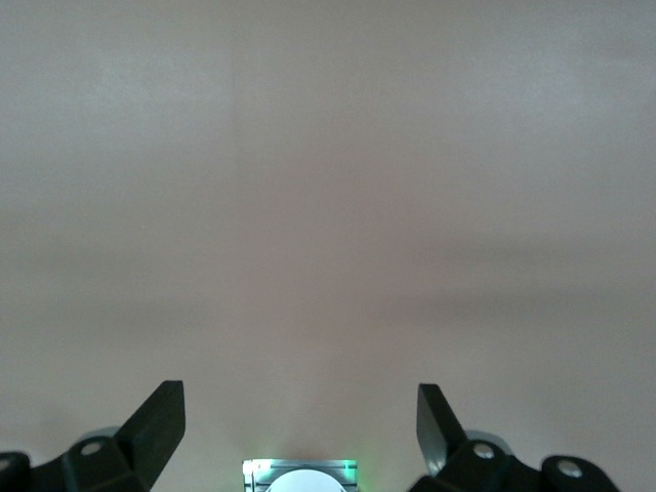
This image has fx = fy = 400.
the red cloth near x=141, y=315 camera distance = no red cloth in view
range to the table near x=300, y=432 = 663 millimetres
